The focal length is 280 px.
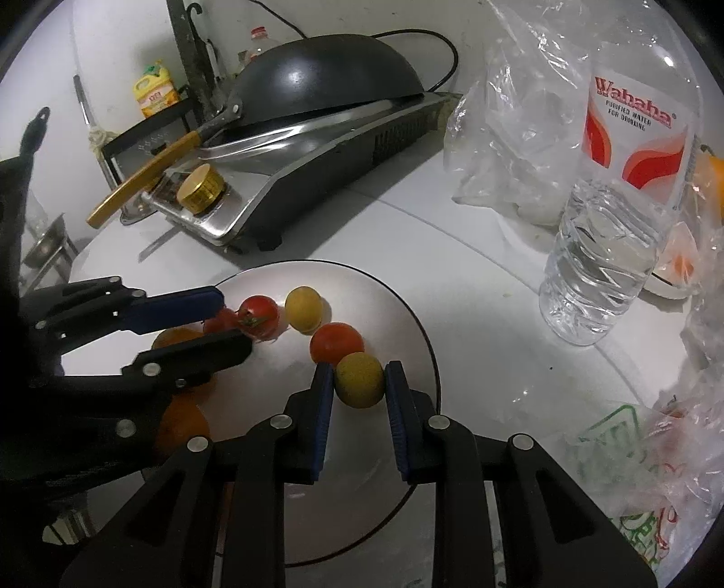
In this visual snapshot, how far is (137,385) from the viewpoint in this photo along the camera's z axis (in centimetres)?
7.0

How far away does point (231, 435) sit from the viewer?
0.131 m

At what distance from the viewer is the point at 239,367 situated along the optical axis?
0.161m

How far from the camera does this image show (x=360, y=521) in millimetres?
83

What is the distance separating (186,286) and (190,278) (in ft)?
0.036

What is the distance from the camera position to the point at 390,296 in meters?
0.148

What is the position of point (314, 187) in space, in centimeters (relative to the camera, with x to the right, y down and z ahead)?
(-4.0, -9.9, 23.8)

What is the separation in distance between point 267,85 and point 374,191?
184 millimetres

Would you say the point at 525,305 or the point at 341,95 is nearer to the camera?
the point at 525,305

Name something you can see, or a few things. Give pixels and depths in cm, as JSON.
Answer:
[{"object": "red tomato", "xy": [337, 343], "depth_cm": 13.7}, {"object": "small yellow fruit", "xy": [360, 380], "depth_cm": 11.2}, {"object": "stemmed tomato", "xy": [259, 315], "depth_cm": 15.9}, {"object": "white plate", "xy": [362, 287], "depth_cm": 16.0}]

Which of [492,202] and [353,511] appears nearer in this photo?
[353,511]

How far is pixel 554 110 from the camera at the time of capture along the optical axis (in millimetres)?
108

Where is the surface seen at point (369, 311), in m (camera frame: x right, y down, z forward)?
(0.006, 0.009, 0.155)

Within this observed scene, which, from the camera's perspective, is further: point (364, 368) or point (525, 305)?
point (525, 305)

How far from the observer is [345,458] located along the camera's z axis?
11.8 centimetres

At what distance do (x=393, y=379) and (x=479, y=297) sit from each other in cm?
10.6

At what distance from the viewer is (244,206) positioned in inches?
6.66

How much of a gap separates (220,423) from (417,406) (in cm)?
11.7
